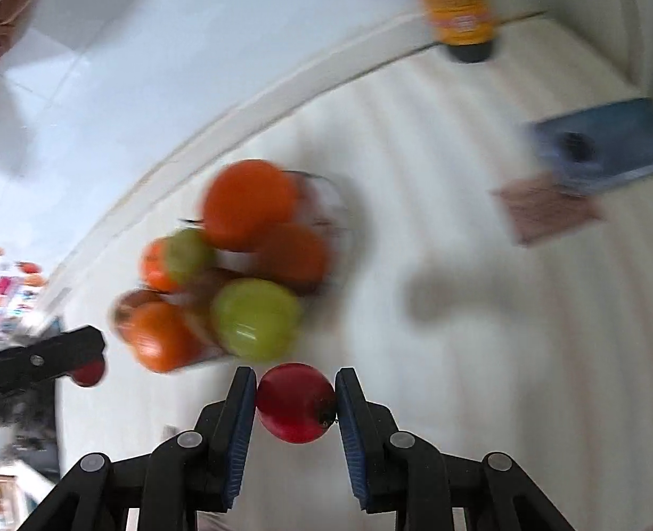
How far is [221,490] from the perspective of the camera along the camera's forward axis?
2.39 inches

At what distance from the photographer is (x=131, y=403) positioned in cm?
34.3

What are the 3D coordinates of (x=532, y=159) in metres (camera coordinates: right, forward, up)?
(0.164, 0.213, 0.086)

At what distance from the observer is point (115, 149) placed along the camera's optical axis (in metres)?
0.359

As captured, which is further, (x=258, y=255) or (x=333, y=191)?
(x=333, y=191)

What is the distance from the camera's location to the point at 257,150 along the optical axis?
37.2 cm

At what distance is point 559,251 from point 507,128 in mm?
114

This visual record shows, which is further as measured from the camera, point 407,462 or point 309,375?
point 309,375

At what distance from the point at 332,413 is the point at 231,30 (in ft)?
1.167

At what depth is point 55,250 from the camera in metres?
0.486

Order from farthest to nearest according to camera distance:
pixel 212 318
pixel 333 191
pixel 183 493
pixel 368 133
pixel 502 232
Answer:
pixel 368 133
pixel 333 191
pixel 212 318
pixel 502 232
pixel 183 493

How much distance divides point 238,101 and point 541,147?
1.080 feet

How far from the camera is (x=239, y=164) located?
0.248m

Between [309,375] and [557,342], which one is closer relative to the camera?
[309,375]

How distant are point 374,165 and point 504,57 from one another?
0.639 ft

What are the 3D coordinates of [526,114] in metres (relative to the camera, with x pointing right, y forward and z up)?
(0.176, 0.226, 0.134)

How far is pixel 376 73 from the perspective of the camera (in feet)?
1.064

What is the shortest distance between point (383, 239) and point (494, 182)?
0.101 m

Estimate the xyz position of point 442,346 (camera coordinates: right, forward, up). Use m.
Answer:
(0.078, 0.205, -0.052)

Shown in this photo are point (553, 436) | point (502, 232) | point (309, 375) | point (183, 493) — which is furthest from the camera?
point (502, 232)

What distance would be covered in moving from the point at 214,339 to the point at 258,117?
0.899 ft

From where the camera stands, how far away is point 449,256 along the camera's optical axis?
0.224m

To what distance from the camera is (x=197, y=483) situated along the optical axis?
0.203ft
